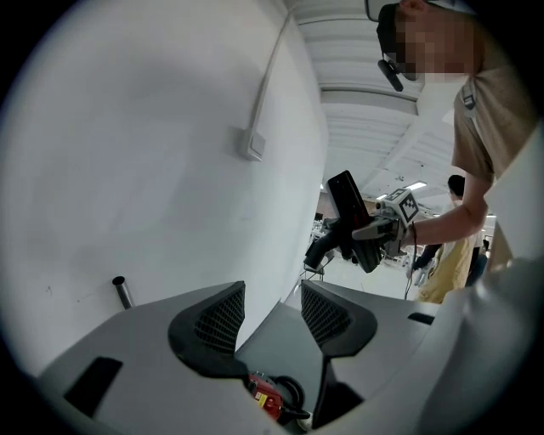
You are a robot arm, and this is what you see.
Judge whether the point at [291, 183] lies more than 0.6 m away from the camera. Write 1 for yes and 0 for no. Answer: 1
